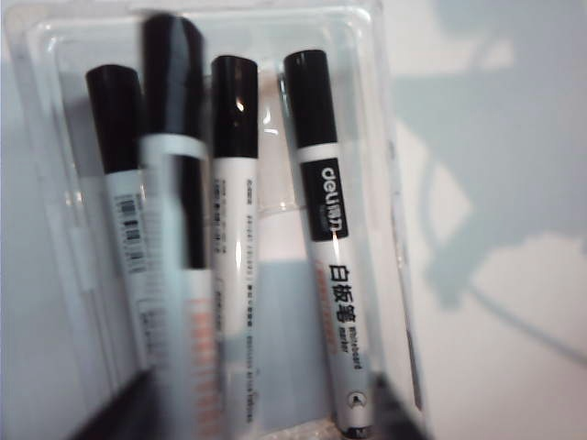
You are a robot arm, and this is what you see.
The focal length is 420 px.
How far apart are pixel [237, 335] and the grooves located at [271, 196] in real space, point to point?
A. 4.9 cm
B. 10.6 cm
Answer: A.
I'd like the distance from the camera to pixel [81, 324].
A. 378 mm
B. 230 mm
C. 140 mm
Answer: C.
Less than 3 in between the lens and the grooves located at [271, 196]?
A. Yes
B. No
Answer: B.
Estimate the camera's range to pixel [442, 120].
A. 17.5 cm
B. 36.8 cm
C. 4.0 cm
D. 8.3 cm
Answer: A.
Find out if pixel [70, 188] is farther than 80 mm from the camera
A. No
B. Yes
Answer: B.
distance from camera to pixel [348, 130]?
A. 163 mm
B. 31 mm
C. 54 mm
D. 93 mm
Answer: A.
